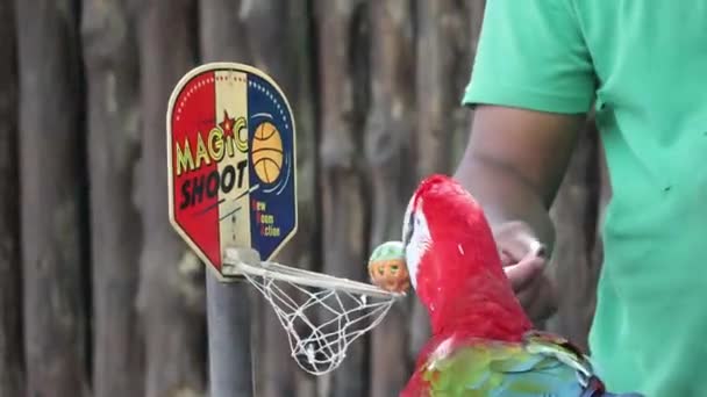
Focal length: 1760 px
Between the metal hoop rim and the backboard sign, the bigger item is the backboard sign.
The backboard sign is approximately 0.14 m in width.
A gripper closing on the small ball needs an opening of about 0.05 m.
